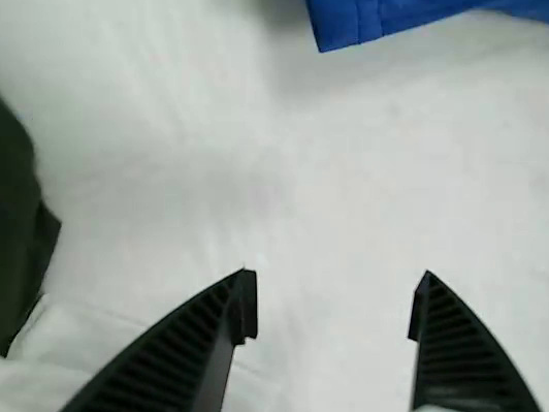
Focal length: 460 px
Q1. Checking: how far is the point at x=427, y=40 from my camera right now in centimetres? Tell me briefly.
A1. Roughly 16.4 centimetres from the viewpoint.

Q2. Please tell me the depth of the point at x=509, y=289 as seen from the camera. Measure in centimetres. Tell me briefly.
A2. The camera is 18.2 centimetres from the point at x=509, y=289.

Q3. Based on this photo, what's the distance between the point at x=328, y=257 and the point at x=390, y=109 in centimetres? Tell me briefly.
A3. That's roughly 6.1 centimetres.

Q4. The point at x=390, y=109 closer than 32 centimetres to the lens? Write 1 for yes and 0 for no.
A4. 1

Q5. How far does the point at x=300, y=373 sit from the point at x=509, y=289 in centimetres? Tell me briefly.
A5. Roughly 9.2 centimetres.

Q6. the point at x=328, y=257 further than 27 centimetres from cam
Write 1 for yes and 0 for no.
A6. 0

